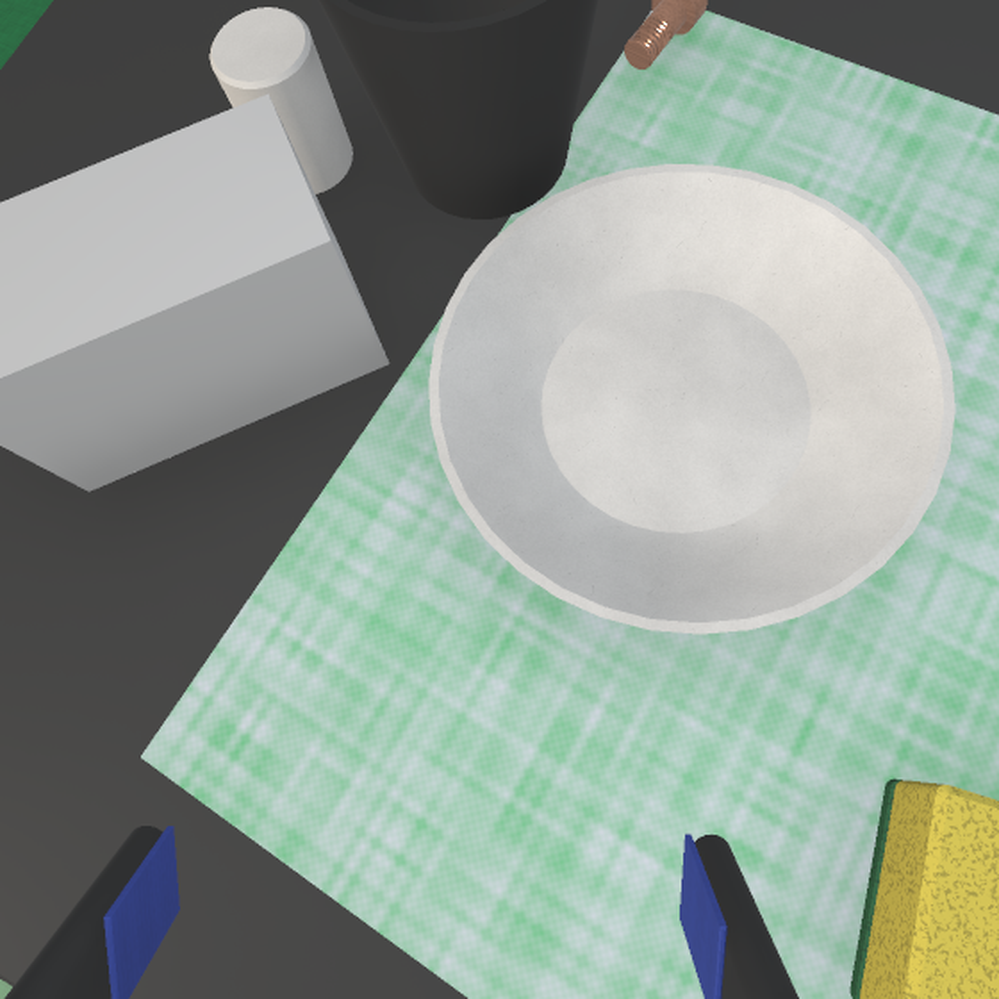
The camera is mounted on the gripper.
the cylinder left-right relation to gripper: left
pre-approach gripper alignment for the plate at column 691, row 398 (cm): 7.2 to the right, 6.3 up
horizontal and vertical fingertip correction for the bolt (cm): 7.0 to the right, 19.3 up
